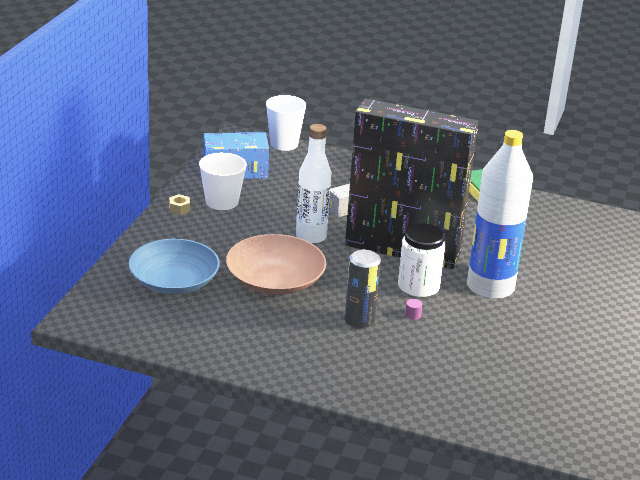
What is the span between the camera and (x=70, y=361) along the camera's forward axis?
9.370 ft

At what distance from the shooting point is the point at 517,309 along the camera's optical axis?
2.346 meters

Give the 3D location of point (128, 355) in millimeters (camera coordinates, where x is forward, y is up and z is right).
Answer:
(2167, -191, -316)

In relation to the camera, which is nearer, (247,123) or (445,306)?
(445,306)

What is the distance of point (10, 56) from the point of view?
7.639ft

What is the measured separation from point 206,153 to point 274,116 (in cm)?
19.2

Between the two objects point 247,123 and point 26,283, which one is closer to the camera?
point 26,283

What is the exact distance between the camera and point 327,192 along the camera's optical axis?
2.450m

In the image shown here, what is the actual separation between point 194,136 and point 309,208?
2141 mm

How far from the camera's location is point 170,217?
8.345 feet

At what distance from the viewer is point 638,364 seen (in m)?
2.227

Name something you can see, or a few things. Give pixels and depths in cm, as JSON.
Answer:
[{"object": "nut", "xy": [179, 204], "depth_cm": 254.7}, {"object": "can", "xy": [362, 289], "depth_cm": 221.9}]

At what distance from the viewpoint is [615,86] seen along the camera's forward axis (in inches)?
200.09

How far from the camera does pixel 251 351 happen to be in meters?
2.196

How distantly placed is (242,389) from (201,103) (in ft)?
9.034

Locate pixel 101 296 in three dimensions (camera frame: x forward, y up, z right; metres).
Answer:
(2.306, -0.099, -0.384)

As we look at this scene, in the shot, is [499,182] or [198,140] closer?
[499,182]

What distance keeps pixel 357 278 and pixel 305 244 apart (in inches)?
9.23
